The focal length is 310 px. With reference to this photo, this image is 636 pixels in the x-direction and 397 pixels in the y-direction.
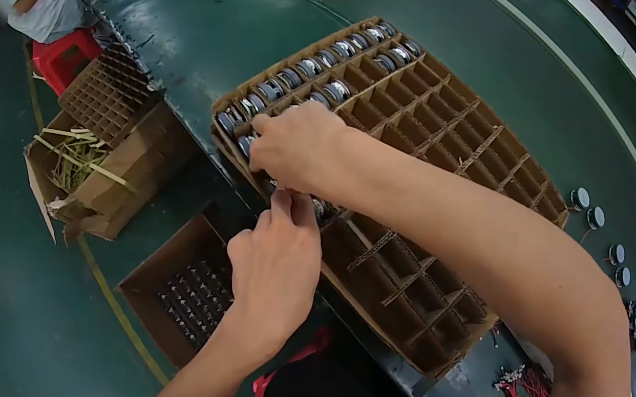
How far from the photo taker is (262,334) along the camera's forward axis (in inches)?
9.30

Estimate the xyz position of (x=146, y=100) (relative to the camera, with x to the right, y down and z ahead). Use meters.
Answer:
(-0.515, -0.314, 0.824)

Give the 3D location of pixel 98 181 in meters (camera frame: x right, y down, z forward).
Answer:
(-0.686, -0.071, 0.813)

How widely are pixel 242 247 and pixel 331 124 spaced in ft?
0.432

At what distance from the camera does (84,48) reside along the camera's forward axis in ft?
3.310

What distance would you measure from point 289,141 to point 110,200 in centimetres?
89.0

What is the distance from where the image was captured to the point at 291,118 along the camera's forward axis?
27.4 centimetres

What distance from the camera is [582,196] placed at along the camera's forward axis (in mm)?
477

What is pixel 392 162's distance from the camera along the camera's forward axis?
0.681 ft

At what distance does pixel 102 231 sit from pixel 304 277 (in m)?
1.078

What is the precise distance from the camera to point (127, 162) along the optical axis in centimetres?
85.8

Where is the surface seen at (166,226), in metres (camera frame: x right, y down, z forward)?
(-0.603, 0.102, 1.143)

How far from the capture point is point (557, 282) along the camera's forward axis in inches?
5.80

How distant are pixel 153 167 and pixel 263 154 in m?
0.857

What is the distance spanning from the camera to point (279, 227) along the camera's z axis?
0.281 metres

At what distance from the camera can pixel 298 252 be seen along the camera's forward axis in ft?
0.884
